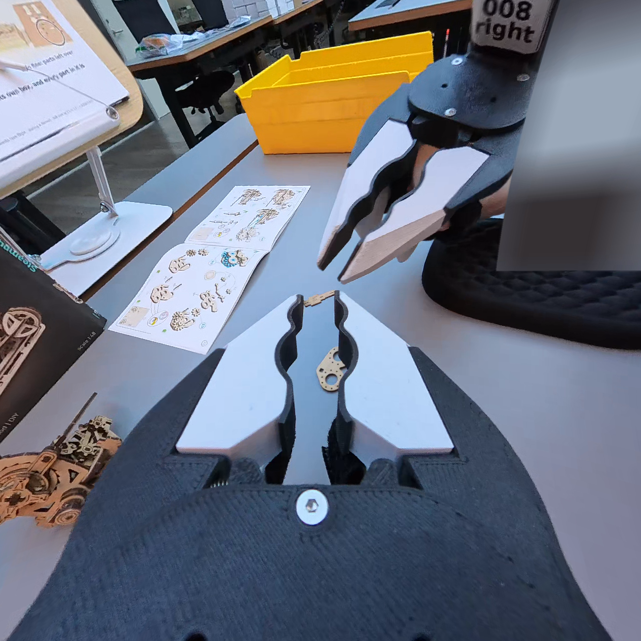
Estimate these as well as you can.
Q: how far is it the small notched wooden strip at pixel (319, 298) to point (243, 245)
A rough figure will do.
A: 23 centimeters.
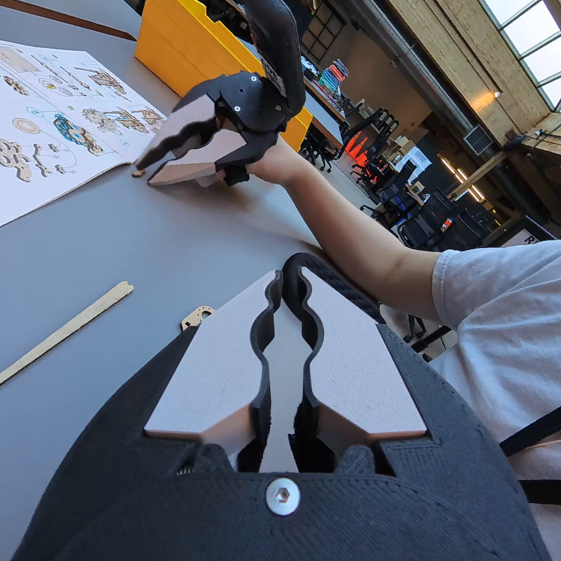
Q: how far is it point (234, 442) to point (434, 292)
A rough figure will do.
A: 39 centimeters.
